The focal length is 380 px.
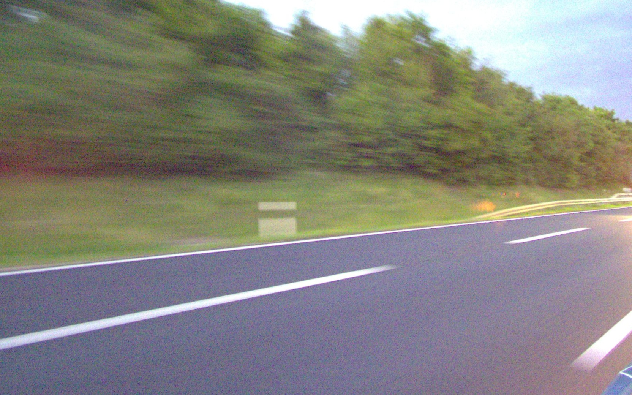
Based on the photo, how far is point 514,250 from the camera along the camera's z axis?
8.88 metres

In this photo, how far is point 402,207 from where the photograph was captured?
62.5 feet

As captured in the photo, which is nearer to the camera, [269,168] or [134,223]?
[134,223]

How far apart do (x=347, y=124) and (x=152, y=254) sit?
13.6 m

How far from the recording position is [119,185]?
12796 mm

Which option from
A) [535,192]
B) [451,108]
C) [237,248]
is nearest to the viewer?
[237,248]

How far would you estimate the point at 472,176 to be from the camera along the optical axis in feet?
85.2

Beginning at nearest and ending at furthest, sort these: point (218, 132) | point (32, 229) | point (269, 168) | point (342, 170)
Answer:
point (32, 229) < point (218, 132) < point (269, 168) < point (342, 170)

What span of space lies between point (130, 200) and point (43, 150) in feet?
11.2

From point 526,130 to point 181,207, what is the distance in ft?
106

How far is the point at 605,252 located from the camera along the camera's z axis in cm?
870

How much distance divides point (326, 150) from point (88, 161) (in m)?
10.4

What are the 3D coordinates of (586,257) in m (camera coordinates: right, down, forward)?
(5.92, 1.25, 8.07)

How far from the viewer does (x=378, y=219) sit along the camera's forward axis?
16.5 m

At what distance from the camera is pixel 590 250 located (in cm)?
876

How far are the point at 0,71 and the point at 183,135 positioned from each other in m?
5.31

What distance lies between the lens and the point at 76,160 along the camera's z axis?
11.9 m

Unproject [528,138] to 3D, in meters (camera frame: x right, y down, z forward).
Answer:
(20.59, -5.46, 35.71)

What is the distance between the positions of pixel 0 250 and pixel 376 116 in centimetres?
1577

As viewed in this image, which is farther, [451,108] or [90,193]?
[451,108]

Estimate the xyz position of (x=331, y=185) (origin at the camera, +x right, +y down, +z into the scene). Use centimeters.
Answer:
(76, -59, 1833)

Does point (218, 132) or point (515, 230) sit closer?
point (515, 230)

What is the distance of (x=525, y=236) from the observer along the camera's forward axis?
37.9 feet
